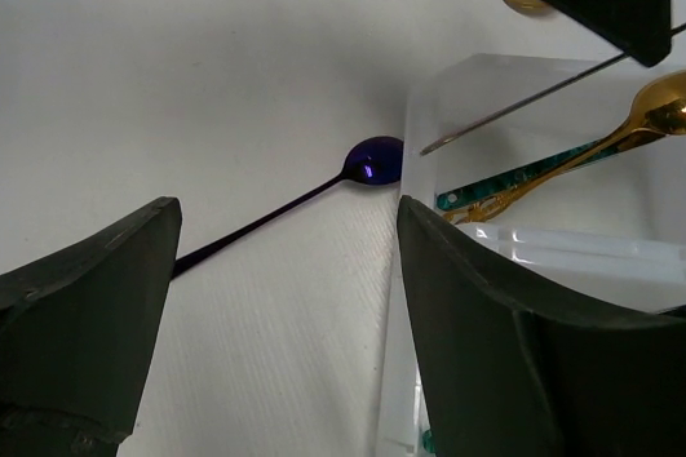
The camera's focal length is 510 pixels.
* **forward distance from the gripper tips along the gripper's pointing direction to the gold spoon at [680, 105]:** 12 centimetres.
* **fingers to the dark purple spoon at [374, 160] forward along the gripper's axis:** 15 centimetres.
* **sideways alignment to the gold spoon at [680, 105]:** 22 centimetres right.
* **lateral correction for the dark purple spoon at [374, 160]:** 5 centimetres right.
